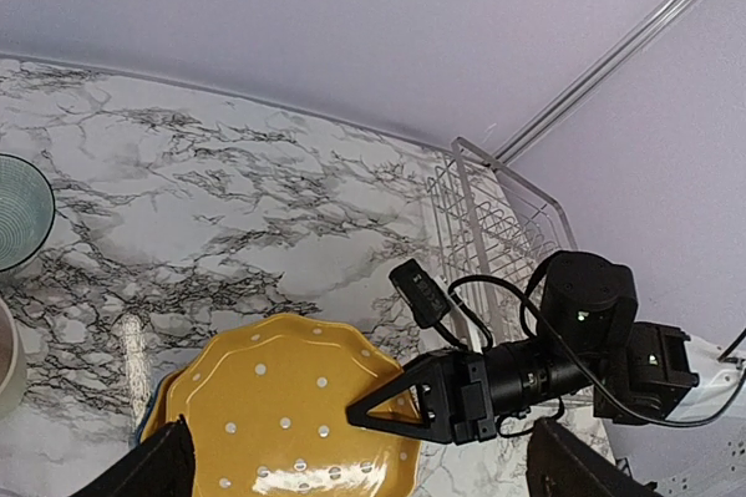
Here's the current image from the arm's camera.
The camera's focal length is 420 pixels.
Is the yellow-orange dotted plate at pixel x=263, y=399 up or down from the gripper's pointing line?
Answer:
Down
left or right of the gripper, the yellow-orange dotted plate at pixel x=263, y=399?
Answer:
Left
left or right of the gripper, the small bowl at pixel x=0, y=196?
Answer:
Left
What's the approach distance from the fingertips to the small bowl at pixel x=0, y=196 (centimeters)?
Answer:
20.6 cm
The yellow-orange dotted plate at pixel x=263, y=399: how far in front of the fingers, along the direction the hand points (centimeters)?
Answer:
14.8 cm
